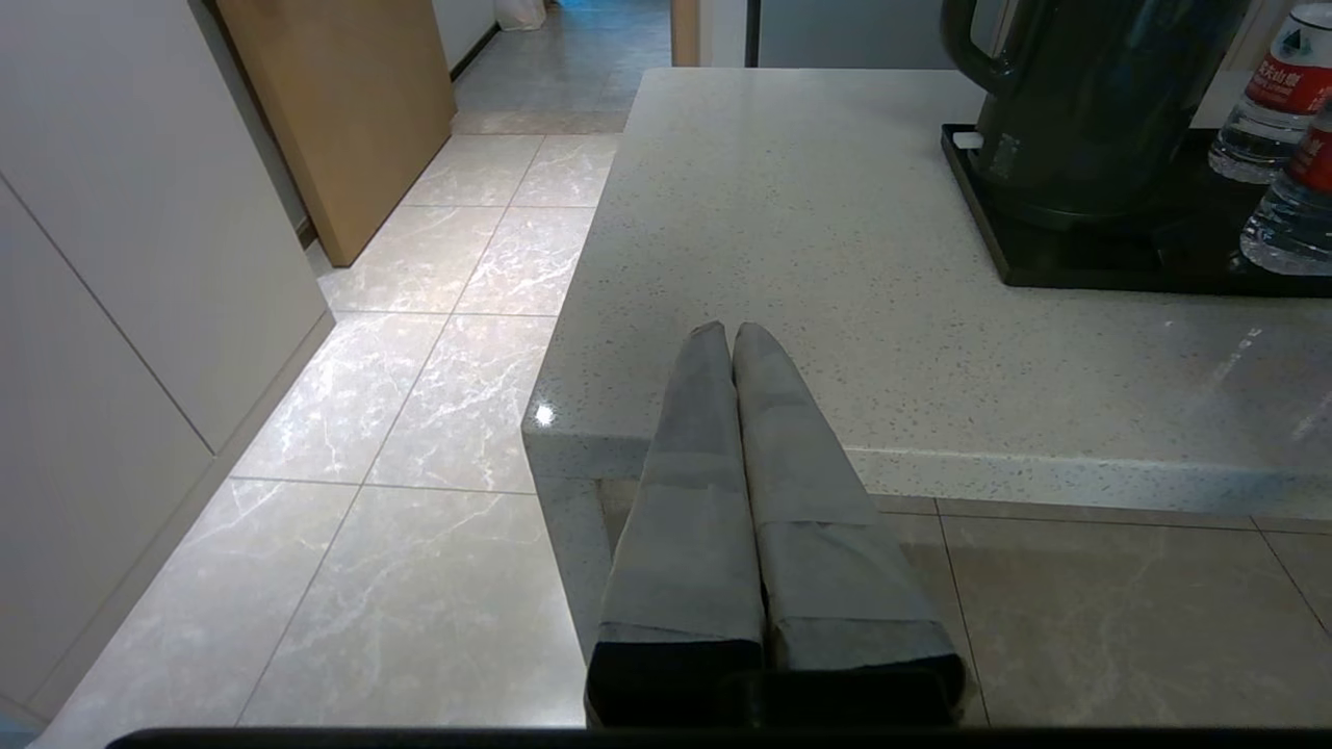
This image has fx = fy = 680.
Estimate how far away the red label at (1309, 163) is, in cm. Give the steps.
Actual size ≈ 3.6 cm
Edge pixels: (1309, 129), (1309, 187)
Apparent size = 187 − 129 = 58 px
Depth = focal length × actual size / apparent size = 680 × 3.6 / 58 = 42.2 cm
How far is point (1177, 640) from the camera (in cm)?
103.8
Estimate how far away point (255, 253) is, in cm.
139.0
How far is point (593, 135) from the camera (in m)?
2.62
